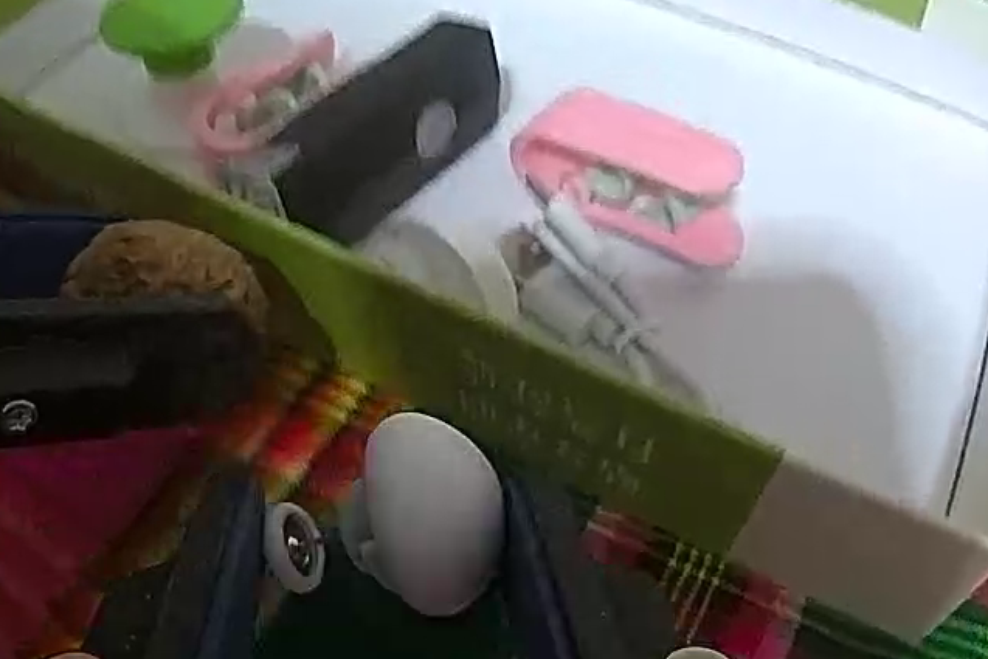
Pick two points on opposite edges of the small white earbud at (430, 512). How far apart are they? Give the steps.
Physical size ≈ 2.1 cm
Edge pixels: (397, 596), (462, 433)
Apparent size = √((462 - 397)² + (596 - 433)²) = 175 px
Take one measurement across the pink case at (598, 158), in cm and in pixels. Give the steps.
Physical size ≈ 4.2 cm
Edge pixels: (523, 130), (719, 205)
Apparent size = √((719 - 523)² + (205 - 130)²) = 210 px
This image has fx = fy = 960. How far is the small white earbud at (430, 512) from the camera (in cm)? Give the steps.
Depth = focal length · physical size / apparent size = 960 · 2.1 / 175 = 11.5 cm
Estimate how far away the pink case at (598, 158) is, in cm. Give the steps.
Depth = focal length · physical size / apparent size = 960 · 4.2 / 210 = 19.2 cm
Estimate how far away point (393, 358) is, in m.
0.161
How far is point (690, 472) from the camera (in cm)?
13.2
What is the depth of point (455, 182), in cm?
20.8
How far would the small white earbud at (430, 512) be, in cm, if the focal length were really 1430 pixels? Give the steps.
Depth = focal length · physical size / apparent size = 1430 · 2.1 / 175 = 17.2 cm
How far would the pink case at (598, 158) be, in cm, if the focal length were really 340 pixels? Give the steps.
Depth = focal length · physical size / apparent size = 340 · 4.2 / 210 = 6.8 cm
